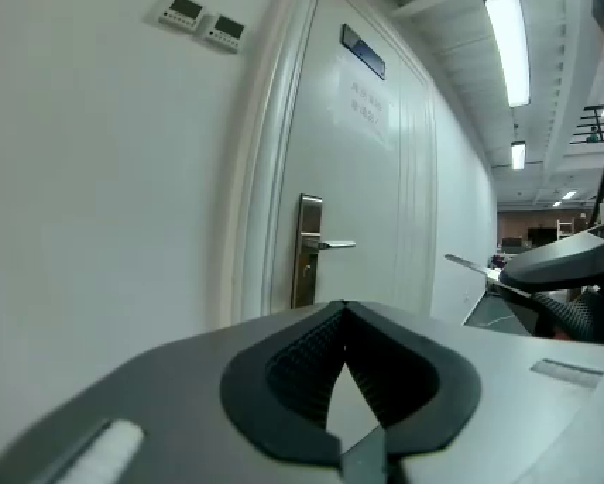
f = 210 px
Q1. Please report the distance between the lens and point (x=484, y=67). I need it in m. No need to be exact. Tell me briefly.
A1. 0.94 meters or so.

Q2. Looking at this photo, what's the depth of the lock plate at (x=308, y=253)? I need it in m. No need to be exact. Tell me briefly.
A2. 0.56 meters.

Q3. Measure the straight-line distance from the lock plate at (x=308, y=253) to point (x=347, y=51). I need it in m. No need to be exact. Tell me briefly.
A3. I get 0.70 meters.

